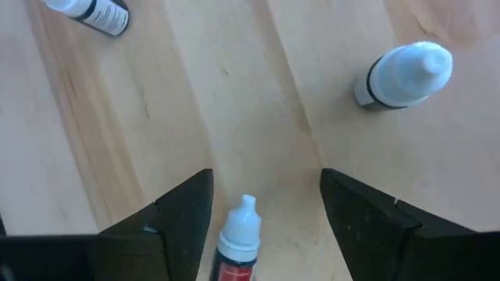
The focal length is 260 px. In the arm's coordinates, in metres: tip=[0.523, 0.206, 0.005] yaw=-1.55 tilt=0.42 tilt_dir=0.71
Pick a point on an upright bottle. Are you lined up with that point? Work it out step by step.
Upright bottle: at (402, 74)
Going straight down, the gripper lands at: (275, 180)
Error right in the image ≈ 0.042 m
Error up in the image ≈ 0.039 m
Image right, in the arm's axes = (cos(yaw), sin(yaw)) = (cos(-1.55), sin(-1.55)) = (0.021, -1.000)
Image up, in the arm's axes = (-sin(yaw), cos(yaw)) = (1.000, 0.021)
Move = error right × image right + error up × image up = 0.042 × (0.021, -1.000) + 0.039 × (1.000, 0.021) = (0.040, -0.041) m
Goal = tip + move = (0.523, 0.206) + (0.040, -0.041) = (0.563, 0.165) m
Distance to move = √(0.040² + (-0.041)²) = 0.057 m
Lined up (within 0.02 m)? 0.057 ≥ 0.02, so no
